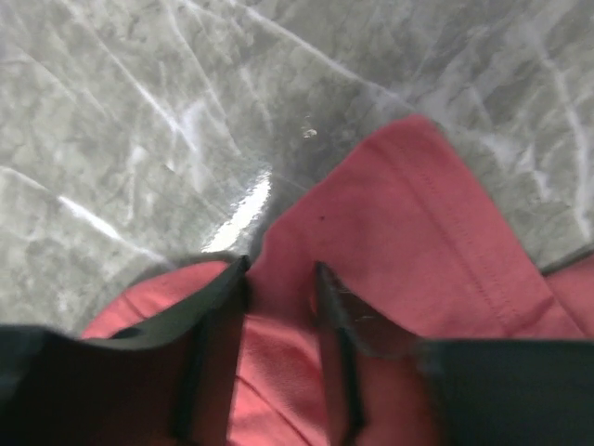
The distance from the camera to the pink cloth seen at (x=399, y=223) is 5 in.
Going straight from the spot at pixel (x=243, y=271) to the spot at pixel (x=481, y=113) covers 4 in.
The spot at pixel (x=243, y=271) has a depth from the camera of 5 in.
The depth of the spot at pixel (x=491, y=242) is 5 in.
Of the spot at pixel (x=393, y=340) and the spot at pixel (x=481, y=113), the one in front from the camera's view is the spot at pixel (x=393, y=340).
